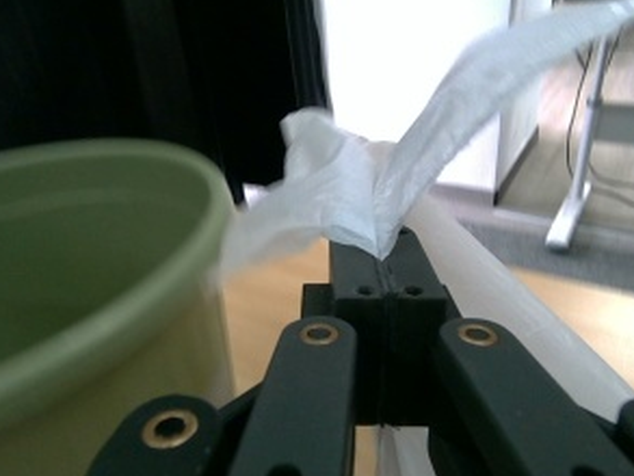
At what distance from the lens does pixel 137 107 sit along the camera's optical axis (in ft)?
4.890

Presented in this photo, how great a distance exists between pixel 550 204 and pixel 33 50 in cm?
171.2

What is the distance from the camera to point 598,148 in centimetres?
212.0

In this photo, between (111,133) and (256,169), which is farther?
(256,169)

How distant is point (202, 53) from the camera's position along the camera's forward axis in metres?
1.513

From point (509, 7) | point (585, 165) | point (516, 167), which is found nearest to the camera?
point (509, 7)

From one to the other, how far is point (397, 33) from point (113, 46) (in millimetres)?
925

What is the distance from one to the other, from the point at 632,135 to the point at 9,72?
1833mm

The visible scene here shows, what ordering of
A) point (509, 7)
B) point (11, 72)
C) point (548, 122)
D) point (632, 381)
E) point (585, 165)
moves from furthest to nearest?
point (548, 122) → point (585, 165) → point (509, 7) → point (11, 72) → point (632, 381)

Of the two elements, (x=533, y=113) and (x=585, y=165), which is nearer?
(x=585, y=165)

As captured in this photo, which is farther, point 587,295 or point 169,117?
point 169,117

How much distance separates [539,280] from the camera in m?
0.442

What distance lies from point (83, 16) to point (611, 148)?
2160mm

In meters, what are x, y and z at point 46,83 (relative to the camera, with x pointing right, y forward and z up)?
(-0.711, 1.241, 0.408)

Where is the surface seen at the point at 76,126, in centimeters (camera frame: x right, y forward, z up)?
(-68.2, 134.3, 31.7)

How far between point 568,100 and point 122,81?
243.3 centimetres

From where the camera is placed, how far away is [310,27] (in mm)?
1667

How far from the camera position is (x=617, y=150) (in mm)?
2083

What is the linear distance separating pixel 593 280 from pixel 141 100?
148.1cm

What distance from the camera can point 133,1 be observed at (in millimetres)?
1376

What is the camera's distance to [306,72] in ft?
5.482

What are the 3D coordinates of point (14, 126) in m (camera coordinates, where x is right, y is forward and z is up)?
(-0.766, 1.196, 0.282)

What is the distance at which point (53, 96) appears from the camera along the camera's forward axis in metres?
1.264
